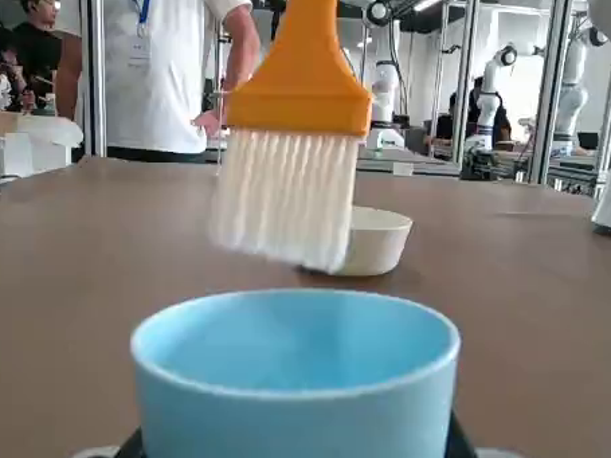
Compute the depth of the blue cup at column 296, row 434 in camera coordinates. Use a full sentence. Relative to the camera, the blue cup at column 296, row 434 sits at a depth of 8.6 cm.
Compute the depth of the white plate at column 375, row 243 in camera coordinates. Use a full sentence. Relative to the camera, the white plate at column 375, row 243 sits at a depth of 44.3 cm.
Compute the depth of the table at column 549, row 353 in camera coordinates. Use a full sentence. Relative to the camera, the table at column 549, row 353 sits at a depth of 31.9 cm.
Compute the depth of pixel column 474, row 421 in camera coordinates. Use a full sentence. Relative to the camera, pixel column 474, row 421 sits at a depth of 24.2 cm.
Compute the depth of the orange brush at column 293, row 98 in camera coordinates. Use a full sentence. Relative to the camera, the orange brush at column 293, row 98 sits at a depth of 18.1 cm.
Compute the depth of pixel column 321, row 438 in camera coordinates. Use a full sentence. Relative to the camera, pixel column 321, row 438 sits at a depth of 8.7 cm.
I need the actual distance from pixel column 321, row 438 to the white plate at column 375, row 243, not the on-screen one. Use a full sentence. The real-world distance between pixel column 321, row 438 and the white plate at column 375, row 243 is approximately 36.2 cm.
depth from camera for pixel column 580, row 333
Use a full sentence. In camera coordinates, pixel column 580, row 333 has a depth of 35.5 cm.
